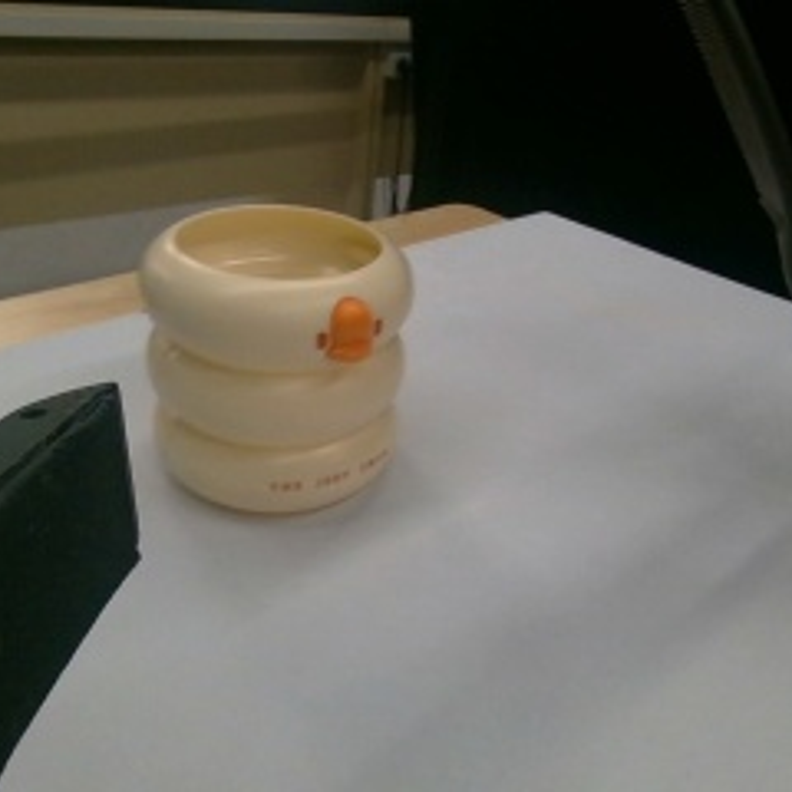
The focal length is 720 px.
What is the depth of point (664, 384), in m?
0.41
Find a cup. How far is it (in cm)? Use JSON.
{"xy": [315, 387], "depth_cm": 25.7}
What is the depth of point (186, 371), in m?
0.26
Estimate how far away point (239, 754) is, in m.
0.20
